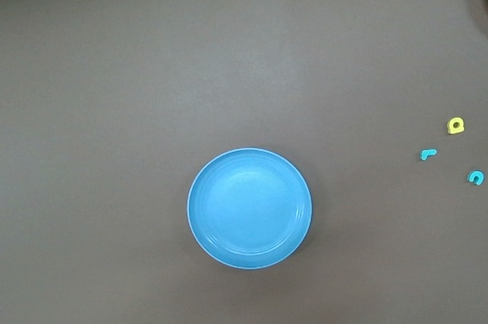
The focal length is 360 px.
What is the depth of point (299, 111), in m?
0.571
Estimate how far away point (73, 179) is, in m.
0.566
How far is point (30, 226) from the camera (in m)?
0.576
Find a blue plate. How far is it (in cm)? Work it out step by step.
Location: (250, 208)
Edge pixels: (186, 208), (312, 208)
Size in the image = 312 − 186 = 126 px
Physical size ≈ 19.9 cm
Distance from the camera = focal length × physical size / size in the image = 360 × 19.9 / 126 = 56.9 cm
